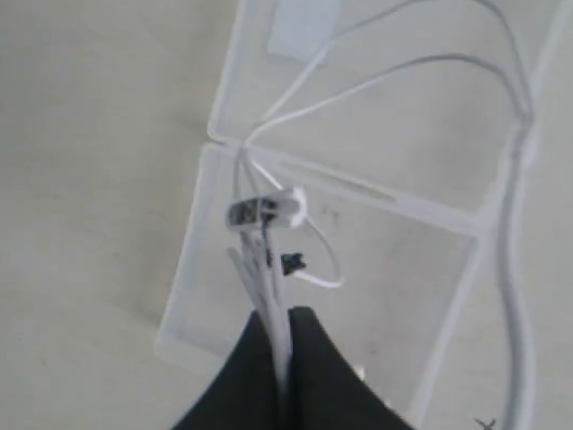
The depth of the spot at (x=367, y=214) is 8.2 inches.
The distance from the camera to the spot at (x=137, y=291) comes out to 9.8 inches.
The spot at (x=442, y=161) appears at a camera distance of 7.8 inches.
Judging by eye, the spot at (x=52, y=169) is 10.0 inches from the camera.
Comparing the spot at (x=492, y=341) with the spot at (x=188, y=375), the object at greater depth is the spot at (x=188, y=375).
The spot at (x=67, y=298) has a depth from the camera of 10.3 inches.
Going straight from the spot at (x=137, y=291) to the spot at (x=67, y=298) covers 1.6 inches.
